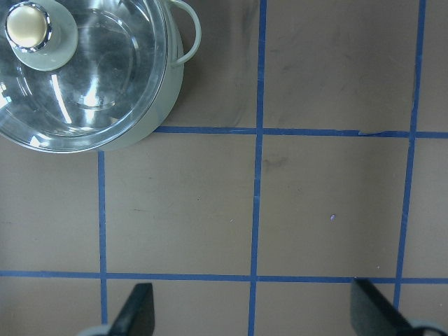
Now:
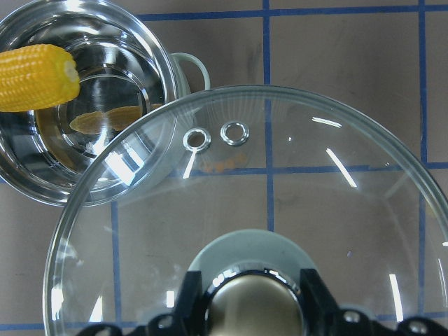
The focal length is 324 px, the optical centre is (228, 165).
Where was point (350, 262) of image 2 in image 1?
[332, 224]
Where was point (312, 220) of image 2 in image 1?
[298, 183]
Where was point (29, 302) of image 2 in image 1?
[16, 250]
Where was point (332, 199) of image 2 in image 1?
[319, 162]
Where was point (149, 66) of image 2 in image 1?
[140, 14]
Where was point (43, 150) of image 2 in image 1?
[29, 97]
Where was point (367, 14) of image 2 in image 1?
out of view
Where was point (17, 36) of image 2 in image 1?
out of view
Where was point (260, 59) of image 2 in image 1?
[255, 15]
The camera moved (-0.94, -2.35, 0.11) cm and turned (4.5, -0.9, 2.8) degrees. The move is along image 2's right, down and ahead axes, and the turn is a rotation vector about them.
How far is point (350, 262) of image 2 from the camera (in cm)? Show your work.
Same point in image 1: (332, 224)
Lens distortion: small
Corrected for the turn = (332, 224) rotated by (-4.5, 0.9, -2.8) degrees = (343, 246)
Disparity in y = 246 − 262 = -16 px
Pixels from centre = 246 − 165 = 81 px
Depth = (focal length × move down − pixels from centre × move ahead) ÷ disparity = (324 × (-2.35) − 81 × 0.11) ÷ (-16) = (-761.4 − 8.91) ÷ (-16) = -770.31 ÷ (-16) = 48.1 cm
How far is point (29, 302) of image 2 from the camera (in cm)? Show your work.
Same point in image 1: (16, 250)
Lens distortion: small
Corrected for the turn = (16, 250) rotated by (-4.5, 0.9, -2.8) degrees = (23, 287)
Disparity in y = 287 − 302 = -15 px
Pixels from centre = 287 − 165 = 122 px
Depth = (focal length × move down − pixels from centre × move ahead) ÷ disparity = (324 × (-2.35) − 122 × 0.11) ÷ (-15) = (-761.4 − 13.42) ÷ (-15) = -774.82 ÷ (-15) = 51.7 cm
